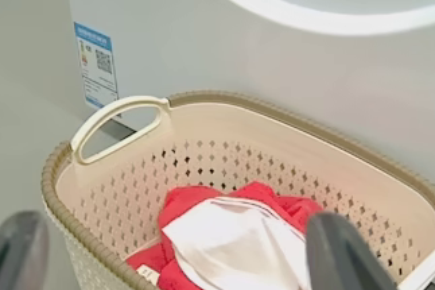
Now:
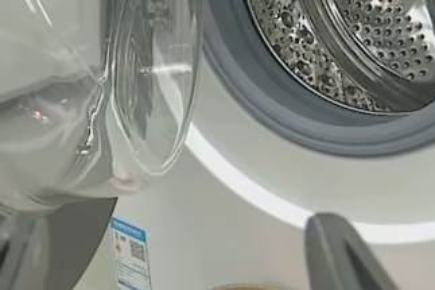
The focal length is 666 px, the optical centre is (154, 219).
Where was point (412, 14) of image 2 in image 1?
out of view
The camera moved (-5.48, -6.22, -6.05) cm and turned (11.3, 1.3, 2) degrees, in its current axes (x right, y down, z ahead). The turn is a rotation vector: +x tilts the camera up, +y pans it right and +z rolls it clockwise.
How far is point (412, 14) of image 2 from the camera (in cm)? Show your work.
Match in image 1: out of view, so can't triangulate
Depth ≈ 80.8 cm
